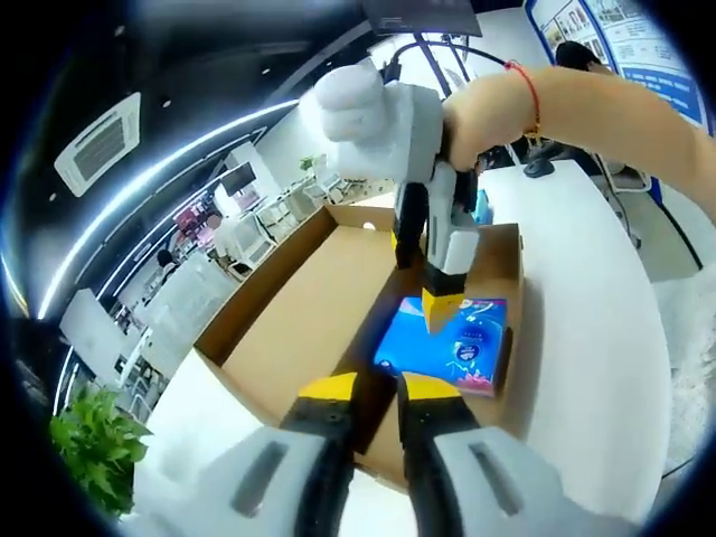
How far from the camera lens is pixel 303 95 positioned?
12.942 ft

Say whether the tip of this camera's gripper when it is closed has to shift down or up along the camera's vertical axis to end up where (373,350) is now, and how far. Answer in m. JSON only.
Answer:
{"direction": "down", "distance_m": 0.037}

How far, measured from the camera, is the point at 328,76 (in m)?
0.09

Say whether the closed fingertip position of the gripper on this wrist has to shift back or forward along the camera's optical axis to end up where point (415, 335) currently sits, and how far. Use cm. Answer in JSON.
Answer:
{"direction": "forward", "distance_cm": 11.3}

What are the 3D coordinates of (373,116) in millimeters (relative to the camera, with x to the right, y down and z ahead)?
(-1, -78, 101)

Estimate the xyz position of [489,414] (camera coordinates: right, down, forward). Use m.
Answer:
(0.113, 0.141, 0.181)

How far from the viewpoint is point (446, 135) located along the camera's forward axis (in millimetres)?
127

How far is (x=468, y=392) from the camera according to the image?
0.672 ft

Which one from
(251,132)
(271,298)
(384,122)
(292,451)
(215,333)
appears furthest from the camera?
(251,132)

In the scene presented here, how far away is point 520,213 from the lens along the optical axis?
39.6 centimetres

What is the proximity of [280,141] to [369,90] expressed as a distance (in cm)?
605.7

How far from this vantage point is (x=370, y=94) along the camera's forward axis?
93 mm

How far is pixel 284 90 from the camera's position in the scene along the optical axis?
3224 millimetres

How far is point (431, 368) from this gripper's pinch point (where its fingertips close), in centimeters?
10.1

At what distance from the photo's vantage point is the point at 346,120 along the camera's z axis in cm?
9.9

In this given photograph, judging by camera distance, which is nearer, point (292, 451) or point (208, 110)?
point (292, 451)

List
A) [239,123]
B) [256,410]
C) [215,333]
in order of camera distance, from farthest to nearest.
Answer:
[239,123] > [215,333] > [256,410]

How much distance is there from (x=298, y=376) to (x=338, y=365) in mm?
43

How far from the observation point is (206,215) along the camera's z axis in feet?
8.02

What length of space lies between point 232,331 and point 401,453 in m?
0.24

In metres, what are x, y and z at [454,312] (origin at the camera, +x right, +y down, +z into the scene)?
(0.061, 0.031, 0.170)

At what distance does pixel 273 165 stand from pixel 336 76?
633.1 cm

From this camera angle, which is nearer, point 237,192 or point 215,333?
point 215,333

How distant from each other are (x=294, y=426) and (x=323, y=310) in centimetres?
20.1

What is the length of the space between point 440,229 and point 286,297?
0.718 ft

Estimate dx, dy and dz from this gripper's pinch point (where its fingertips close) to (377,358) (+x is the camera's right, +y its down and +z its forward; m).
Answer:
(0.006, 0.042, 0.115)

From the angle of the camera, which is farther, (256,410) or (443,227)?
(256,410)
